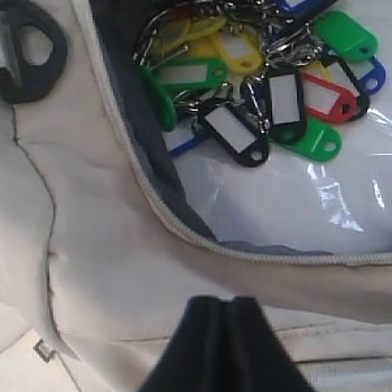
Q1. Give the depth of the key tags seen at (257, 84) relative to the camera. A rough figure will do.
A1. 39 centimetres.

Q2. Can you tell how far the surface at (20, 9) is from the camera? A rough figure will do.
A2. 20 centimetres.

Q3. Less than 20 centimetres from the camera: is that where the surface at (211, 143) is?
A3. No.

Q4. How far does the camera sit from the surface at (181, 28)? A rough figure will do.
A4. 40 centimetres.

